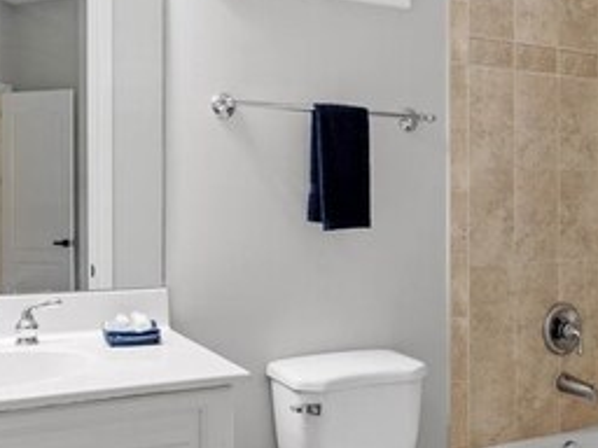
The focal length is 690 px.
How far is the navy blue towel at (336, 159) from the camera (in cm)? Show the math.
Opposite edges: (340, 104), (339, 230)
Physical span ≈ 32.5 cm
Apparent span = sqrt((340 - 339)^2 + (230 - 104)^2) = 126 px
Distance from the camera = focal length * physical span / apparent span = 690 * 32.5 / 126 = 178.0 cm
